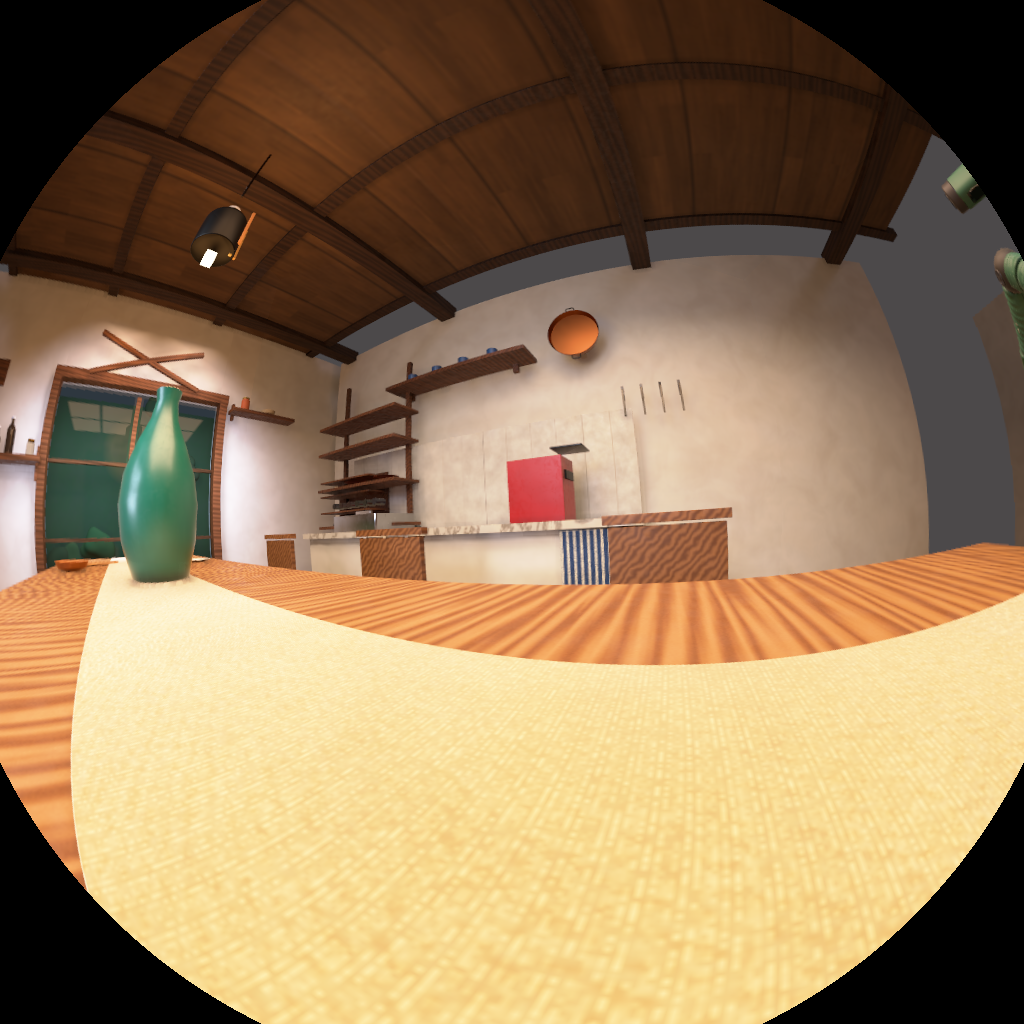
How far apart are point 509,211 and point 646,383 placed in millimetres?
1770

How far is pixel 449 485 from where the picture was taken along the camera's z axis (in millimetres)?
3084

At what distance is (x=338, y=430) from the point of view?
343.9 centimetres

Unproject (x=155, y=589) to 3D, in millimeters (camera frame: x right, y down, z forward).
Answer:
(-956, 208, 546)

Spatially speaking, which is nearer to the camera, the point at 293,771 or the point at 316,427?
the point at 293,771

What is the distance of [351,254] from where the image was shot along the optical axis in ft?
6.764

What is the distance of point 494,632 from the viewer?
0.443 meters

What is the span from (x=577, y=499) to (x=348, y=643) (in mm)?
2358

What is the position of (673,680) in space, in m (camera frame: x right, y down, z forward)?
(0.129, 0.135, 0.231)

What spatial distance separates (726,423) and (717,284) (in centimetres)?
134.1

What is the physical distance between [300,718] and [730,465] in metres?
2.796

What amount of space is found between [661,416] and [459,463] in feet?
5.834

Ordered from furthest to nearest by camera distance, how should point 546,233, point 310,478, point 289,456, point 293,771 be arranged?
point 310,478, point 289,456, point 546,233, point 293,771

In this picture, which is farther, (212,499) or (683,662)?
(212,499)

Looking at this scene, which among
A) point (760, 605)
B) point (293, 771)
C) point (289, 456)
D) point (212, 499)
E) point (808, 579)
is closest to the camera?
point (293, 771)

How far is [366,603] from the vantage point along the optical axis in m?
0.634

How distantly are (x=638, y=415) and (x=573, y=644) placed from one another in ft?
8.330

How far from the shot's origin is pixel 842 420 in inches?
70.54

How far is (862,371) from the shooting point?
1.650m

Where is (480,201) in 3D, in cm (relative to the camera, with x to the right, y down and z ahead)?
(-23.1, -227.3, 178.2)

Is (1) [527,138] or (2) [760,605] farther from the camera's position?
(1) [527,138]

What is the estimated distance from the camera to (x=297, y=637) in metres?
0.365

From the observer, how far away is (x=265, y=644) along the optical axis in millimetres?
324
